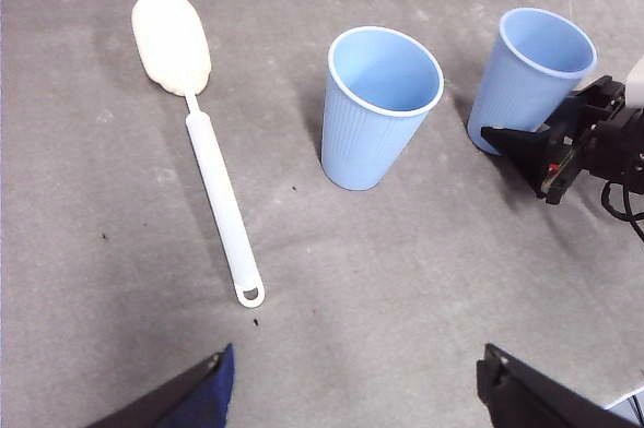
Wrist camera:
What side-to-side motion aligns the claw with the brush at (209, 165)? left 11.3 cm
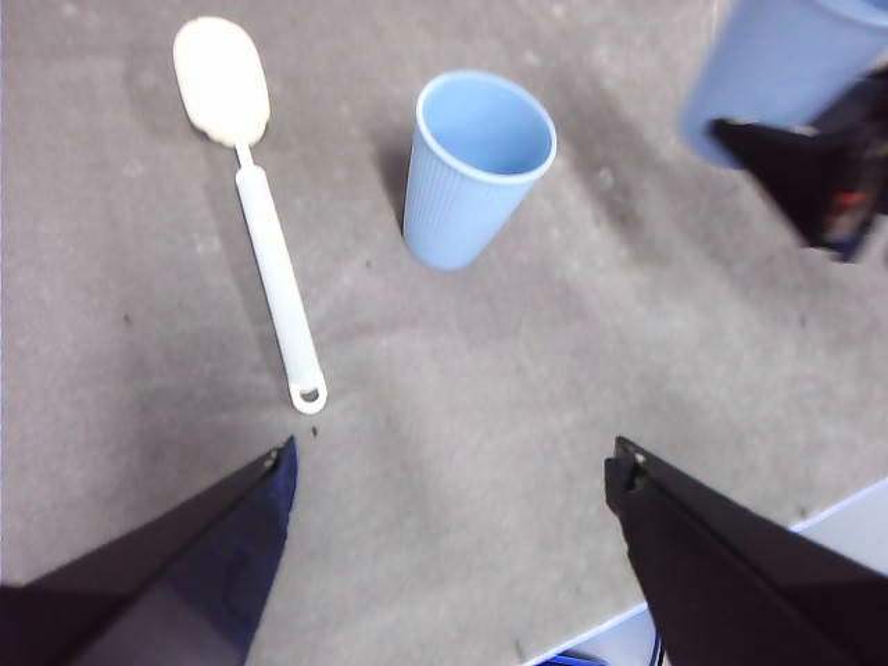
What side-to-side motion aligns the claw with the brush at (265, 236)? left 11.5 cm
